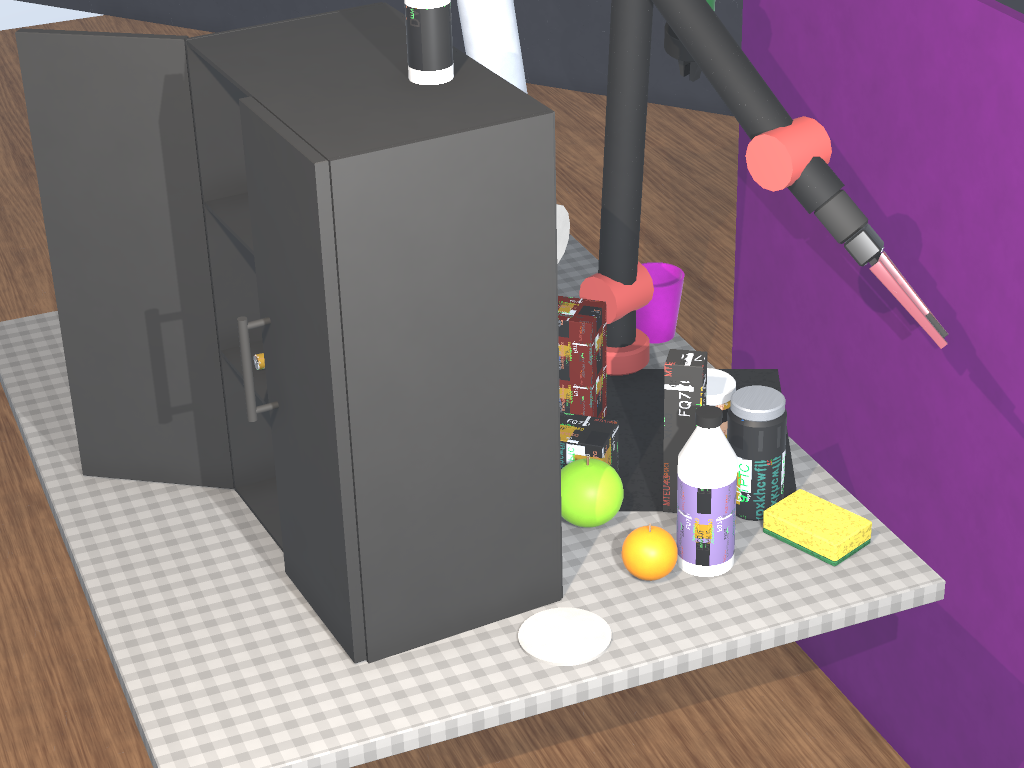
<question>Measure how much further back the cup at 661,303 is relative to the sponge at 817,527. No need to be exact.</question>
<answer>0.4 m</answer>
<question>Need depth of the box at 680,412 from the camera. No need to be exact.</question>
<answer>2.3 m</answer>
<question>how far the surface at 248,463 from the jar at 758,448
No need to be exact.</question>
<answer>0.6 m</answer>
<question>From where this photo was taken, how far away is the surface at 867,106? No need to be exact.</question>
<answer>2.9 m</answer>
